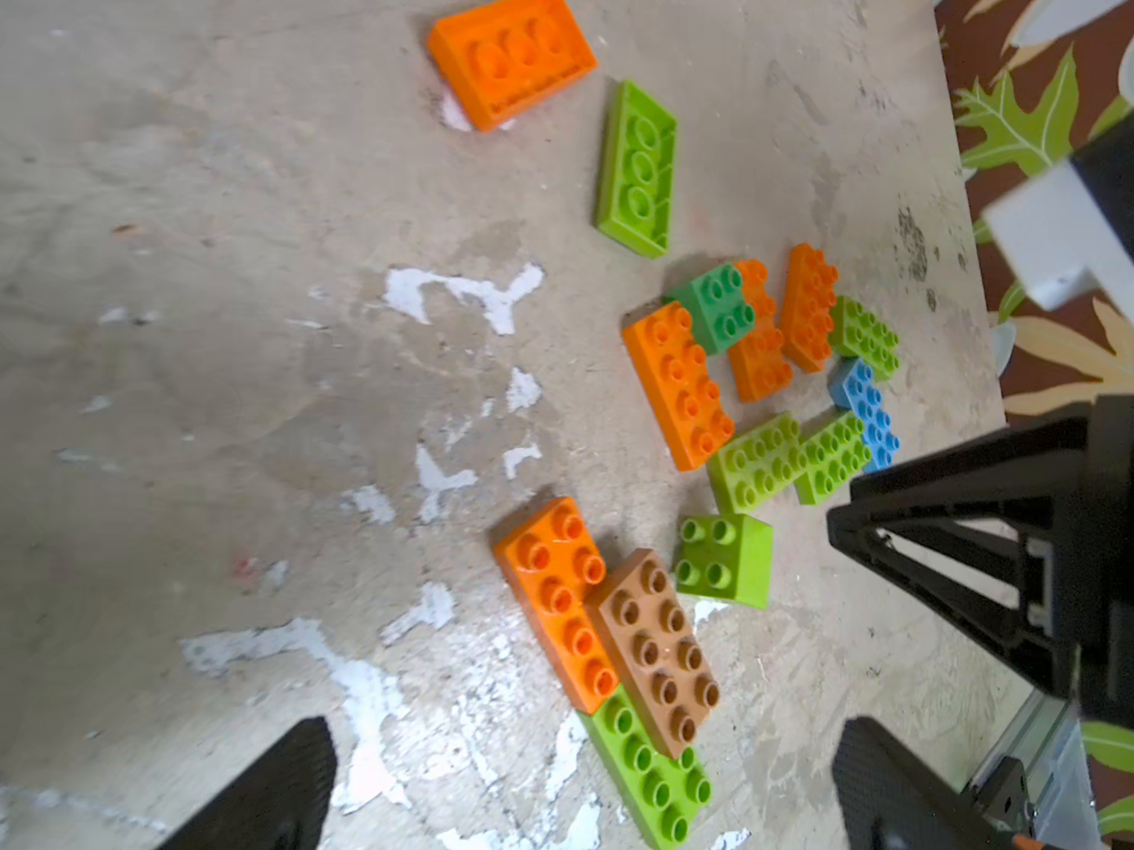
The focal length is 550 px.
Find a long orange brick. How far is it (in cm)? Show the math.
Pixel: (546, 555)
Edge pixels: (529, 519), (616, 685)
Size in the image = √((616 − 529)² + (685 − 519)²) = 187 px
True size ≈ 6.3 cm
Distance = focal length × true size / size in the image = 550 × 6.3 / 187 = 18.5 cm
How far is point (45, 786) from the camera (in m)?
0.12
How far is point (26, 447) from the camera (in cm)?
11.8
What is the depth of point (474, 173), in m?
0.20
